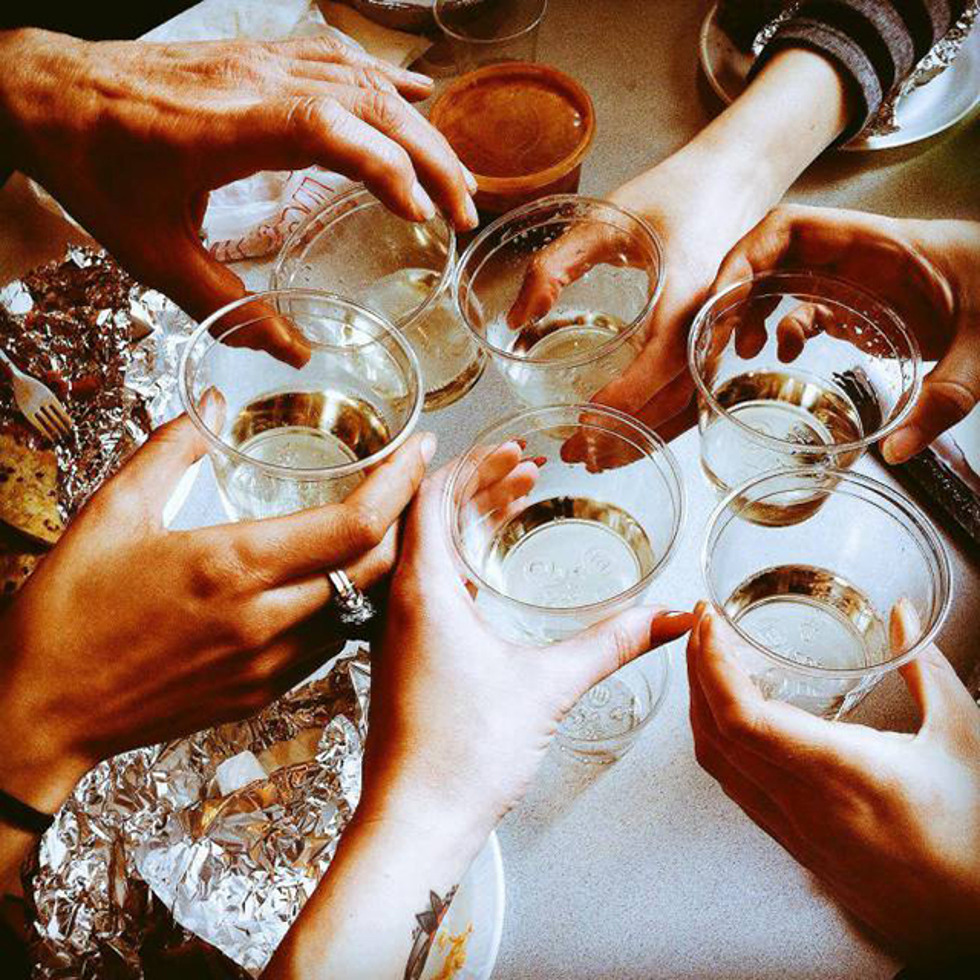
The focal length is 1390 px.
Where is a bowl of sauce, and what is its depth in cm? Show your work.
Pixel: (518, 130)
Endpoints: (438, 98), (584, 158)
Size in the image = √((584 − 438)² + (158 − 98)²) = 158 px
True size ≈ 9.6 cm
Distance from the camera = focal length × true size / size in the image = 1390 × 9.6 / 158 = 84.5 cm
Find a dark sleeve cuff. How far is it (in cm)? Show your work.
Pixel: (841, 58)
Endpoints: (783, 25), (879, 107)
Size in the image = √((879 − 783)² + (107 − 25)²) = 126 px
True size ≈ 7.8 cm
Distance from the camera = focal length × true size / size in the image = 1390 × 7.8 / 126 = 86.0 cm
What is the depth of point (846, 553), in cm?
72.1
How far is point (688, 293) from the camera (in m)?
0.780
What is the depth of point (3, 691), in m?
0.680
